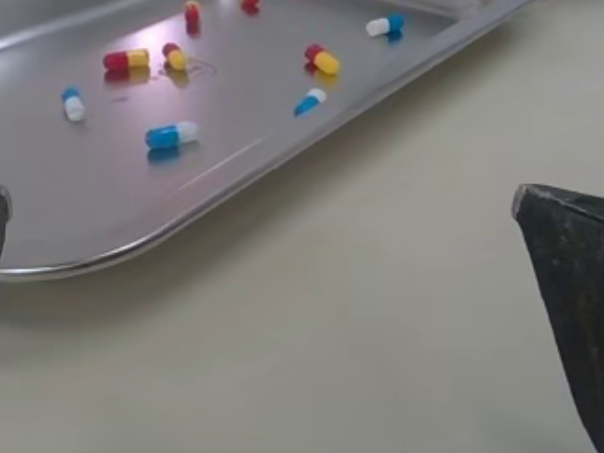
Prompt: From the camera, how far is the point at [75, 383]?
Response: Depth: 6.4in.

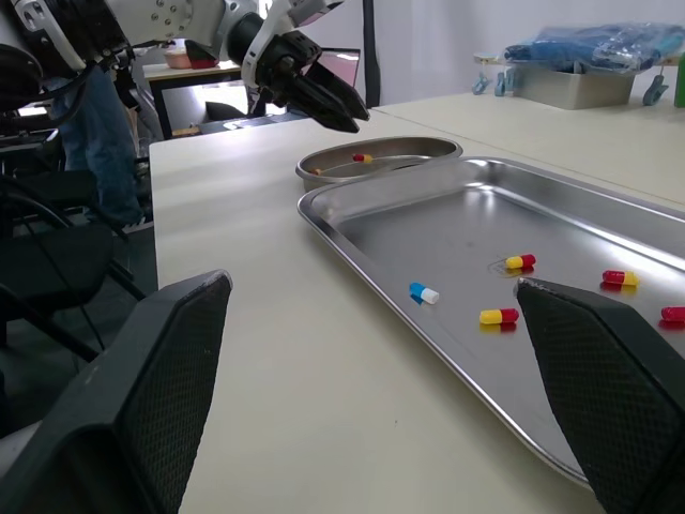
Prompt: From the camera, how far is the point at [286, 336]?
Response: Depth: 8.8in.

